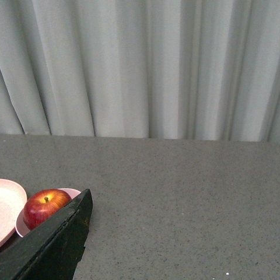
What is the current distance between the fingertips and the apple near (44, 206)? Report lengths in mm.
354 millimetres
